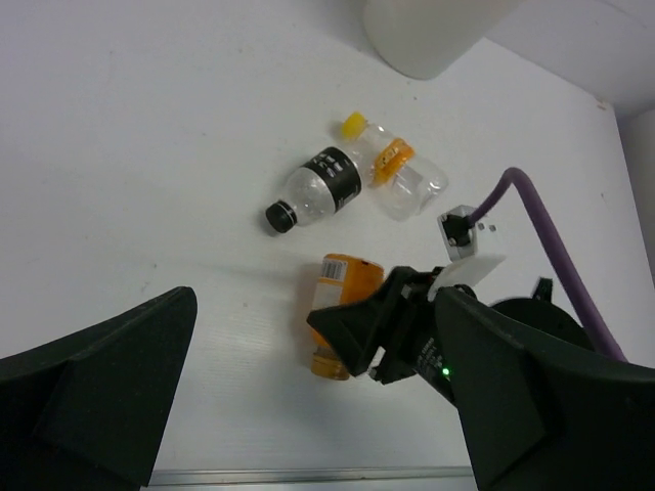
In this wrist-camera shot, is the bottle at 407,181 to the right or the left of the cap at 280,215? Right
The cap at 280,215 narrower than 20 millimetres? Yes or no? No
